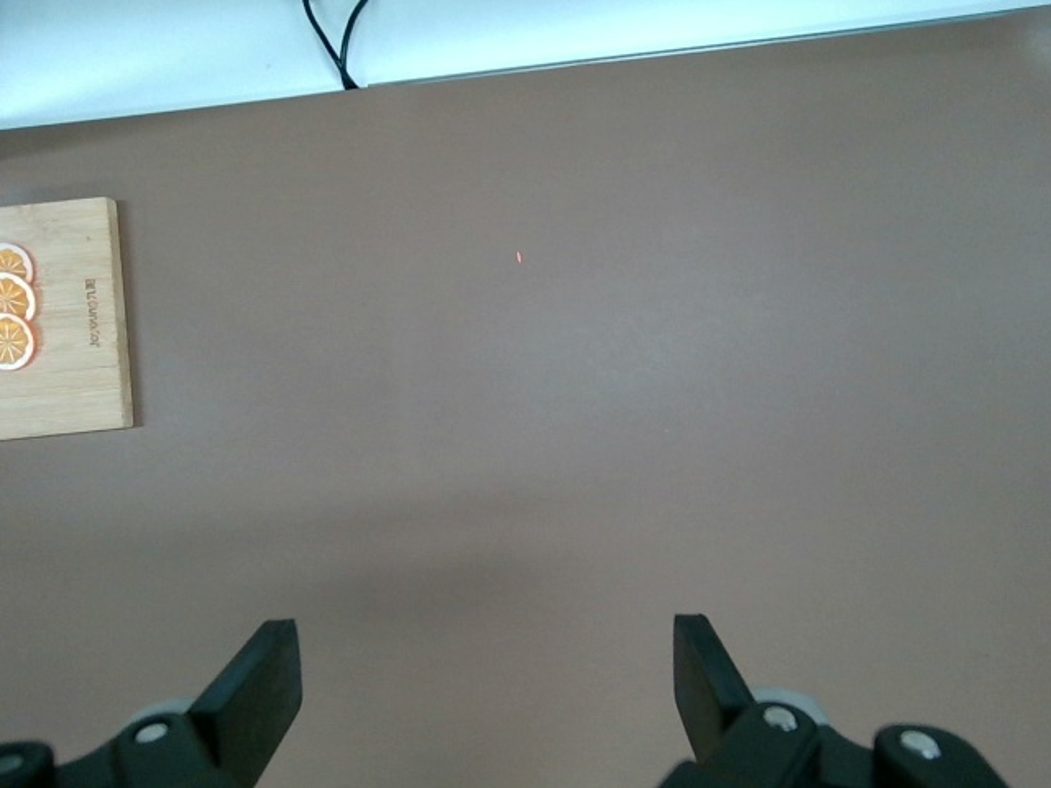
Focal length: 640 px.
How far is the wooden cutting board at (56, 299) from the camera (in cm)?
65.7
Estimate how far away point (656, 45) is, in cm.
63.8
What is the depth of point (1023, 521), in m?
0.620
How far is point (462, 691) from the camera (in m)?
0.632
